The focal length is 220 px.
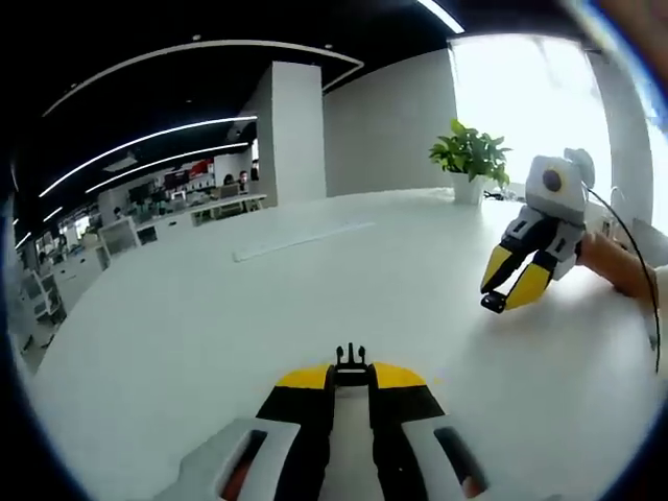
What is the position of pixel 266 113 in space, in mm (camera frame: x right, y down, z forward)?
(-981, -1902, 2199)

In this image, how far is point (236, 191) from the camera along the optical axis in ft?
11.61

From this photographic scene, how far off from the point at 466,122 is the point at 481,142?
1.62 metres

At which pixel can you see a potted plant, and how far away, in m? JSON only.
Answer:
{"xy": [472, 157], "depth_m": 0.693}

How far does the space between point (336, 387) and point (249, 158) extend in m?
5.53

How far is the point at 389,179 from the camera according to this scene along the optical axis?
2.74 m

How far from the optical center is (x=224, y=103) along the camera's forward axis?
2.87 meters

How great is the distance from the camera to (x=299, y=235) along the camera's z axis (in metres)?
0.45

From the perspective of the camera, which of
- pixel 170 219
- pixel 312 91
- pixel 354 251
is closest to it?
pixel 354 251

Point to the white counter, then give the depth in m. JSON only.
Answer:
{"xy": [209, 313], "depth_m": 0.201}

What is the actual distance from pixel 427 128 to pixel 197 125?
15.133 ft

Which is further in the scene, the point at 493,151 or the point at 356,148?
the point at 356,148

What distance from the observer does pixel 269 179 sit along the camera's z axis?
257.7cm

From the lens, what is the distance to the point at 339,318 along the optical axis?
0.19 m

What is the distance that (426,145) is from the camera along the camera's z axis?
84.49 inches

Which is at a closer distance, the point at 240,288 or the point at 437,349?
the point at 437,349

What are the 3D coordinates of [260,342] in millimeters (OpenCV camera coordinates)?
(-68, 65, 163)

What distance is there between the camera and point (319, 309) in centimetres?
20.6

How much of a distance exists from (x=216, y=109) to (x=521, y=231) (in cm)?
487.1
